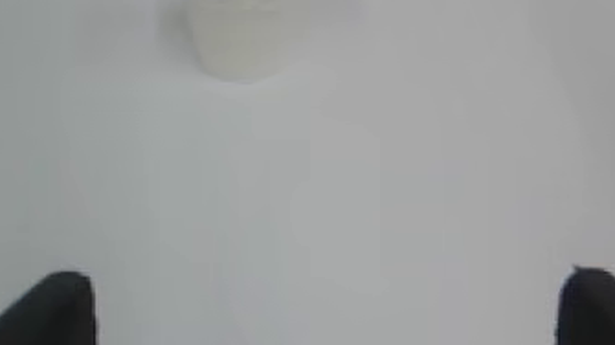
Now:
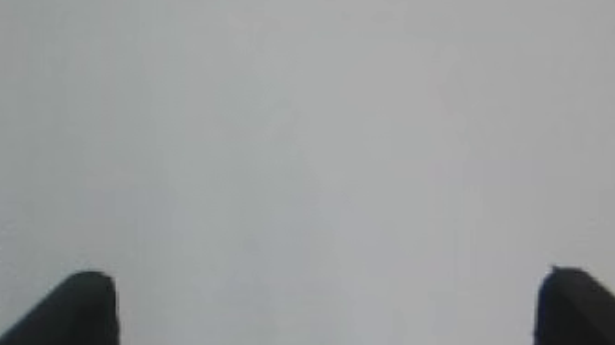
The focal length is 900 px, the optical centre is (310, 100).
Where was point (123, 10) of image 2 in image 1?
[124, 171]
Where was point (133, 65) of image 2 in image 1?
[132, 228]
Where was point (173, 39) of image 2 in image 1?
[172, 202]
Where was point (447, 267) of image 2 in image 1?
out of view
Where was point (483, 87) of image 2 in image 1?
[471, 259]
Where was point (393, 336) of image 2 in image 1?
out of view
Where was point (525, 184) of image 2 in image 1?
out of view
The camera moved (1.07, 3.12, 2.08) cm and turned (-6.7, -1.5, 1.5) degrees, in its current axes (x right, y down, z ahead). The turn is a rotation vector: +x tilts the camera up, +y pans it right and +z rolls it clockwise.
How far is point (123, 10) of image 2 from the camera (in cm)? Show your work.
Same point in image 1: (124, 171)
Lens distortion: small
Corrected for the turn = (124, 171) rotated by (6.7, 1.5, -1.5) degrees = (149, 70)
Disparity in y = 70 - 10 = 60 px
Pixels from centre = 70 - 100 = -30 px
Depth = (focal length * move down - pixels from centre * move ahead) / disparity = (900 * 3.12 - (-30) * 2.08) / 60 = (2808 - (-62.4)) / 60 = 2870.4 / 60 = 47.8 cm
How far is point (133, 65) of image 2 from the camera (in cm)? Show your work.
Same point in image 1: (132, 228)
Lens distortion: small
Corrected for the turn = (132, 228) rotated by (6.7, 1.5, -1.5) degrees = (160, 126)
Disparity in y = 126 - 65 = 61 px
Pixels from centre = 126 - 100 = 26 px
Depth = (focal length * move down - pixels from centre * move ahead) / disparity = (900 * 3.12 - 26 * 2.08) / 61 = (2808 - 54.08) / 61 = 2753.92 / 61 = 45.1 cm
